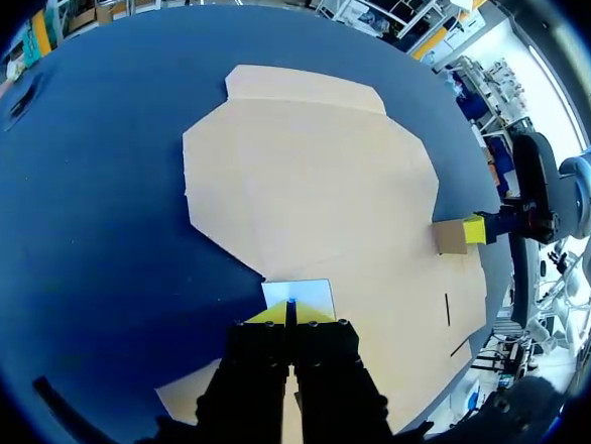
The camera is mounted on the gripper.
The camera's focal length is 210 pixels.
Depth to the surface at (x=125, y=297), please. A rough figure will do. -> Approx. 0.09 m
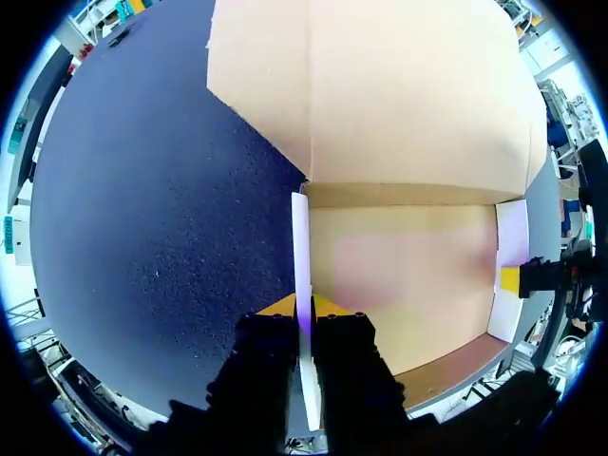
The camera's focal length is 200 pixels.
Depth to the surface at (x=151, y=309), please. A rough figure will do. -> Approx. 0.10 m
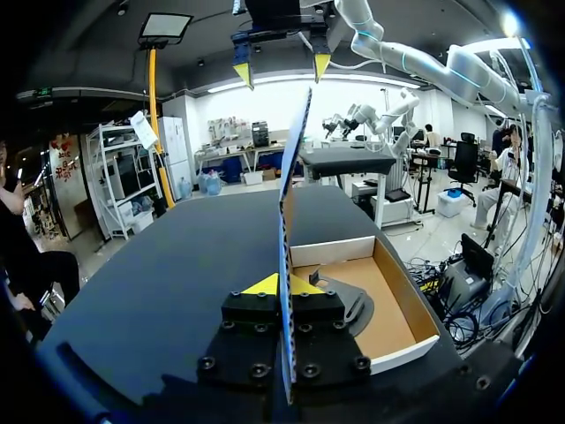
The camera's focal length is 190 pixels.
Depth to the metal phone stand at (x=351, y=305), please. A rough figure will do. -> Approx. 0.17 m
